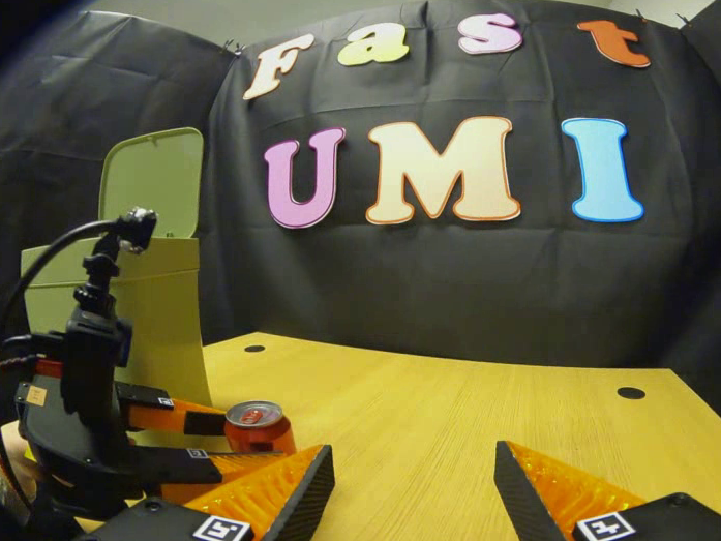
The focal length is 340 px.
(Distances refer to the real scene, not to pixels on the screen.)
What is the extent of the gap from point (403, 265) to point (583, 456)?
57.4 centimetres

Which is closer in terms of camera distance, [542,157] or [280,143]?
[542,157]

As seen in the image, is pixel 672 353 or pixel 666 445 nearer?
pixel 666 445

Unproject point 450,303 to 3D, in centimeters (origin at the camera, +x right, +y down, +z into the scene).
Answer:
(19.2, 7.7, 70.2)

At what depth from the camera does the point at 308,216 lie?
34.84 inches

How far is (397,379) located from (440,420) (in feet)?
0.576

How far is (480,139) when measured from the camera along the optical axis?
0.665 metres

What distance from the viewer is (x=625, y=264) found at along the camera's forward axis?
0.517 metres

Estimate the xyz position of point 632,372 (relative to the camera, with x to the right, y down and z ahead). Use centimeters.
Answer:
(51.5, 19.9, 46.1)

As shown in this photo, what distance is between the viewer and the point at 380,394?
1.620ft

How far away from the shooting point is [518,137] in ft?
2.046

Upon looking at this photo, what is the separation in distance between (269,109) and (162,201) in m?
0.761

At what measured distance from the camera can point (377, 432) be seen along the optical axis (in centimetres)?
36.8

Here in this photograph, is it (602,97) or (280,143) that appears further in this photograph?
(280,143)

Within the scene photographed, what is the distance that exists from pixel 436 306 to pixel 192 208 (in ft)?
1.743

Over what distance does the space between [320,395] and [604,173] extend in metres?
0.722

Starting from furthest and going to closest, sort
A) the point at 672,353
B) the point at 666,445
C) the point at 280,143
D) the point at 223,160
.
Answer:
the point at 223,160 → the point at 280,143 → the point at 672,353 → the point at 666,445

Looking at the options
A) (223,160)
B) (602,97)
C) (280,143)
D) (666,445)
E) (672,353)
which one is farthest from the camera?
(223,160)

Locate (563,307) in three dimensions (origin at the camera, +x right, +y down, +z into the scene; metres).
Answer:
(0.400, 0.070, 0.583)

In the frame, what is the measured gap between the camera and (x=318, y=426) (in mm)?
391

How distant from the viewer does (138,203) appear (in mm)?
404

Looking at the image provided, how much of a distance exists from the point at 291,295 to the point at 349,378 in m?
0.407

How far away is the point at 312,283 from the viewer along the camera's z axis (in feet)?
2.891
